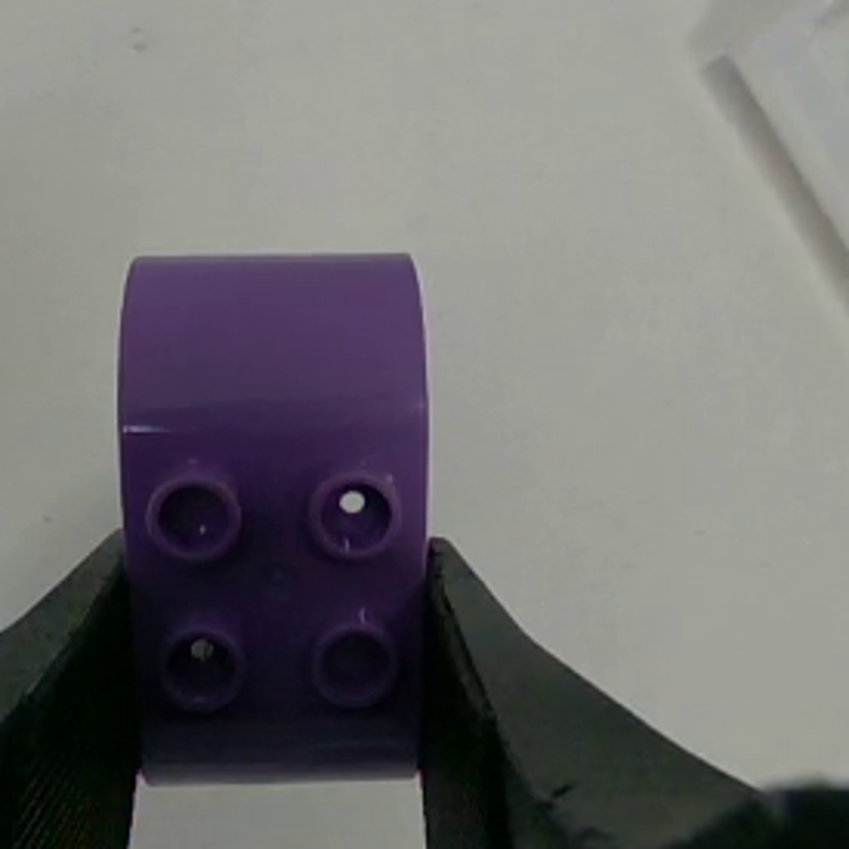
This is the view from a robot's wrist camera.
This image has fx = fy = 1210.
Please work out how wide the purple brick at pixel column 270, row 375 is.
0.030 meters
Please tell me how long the purple brick at pixel column 270, row 375 is.
0.056 meters
Distance of the purple brick at pixel column 270, row 375 from the lens?
0.123 meters
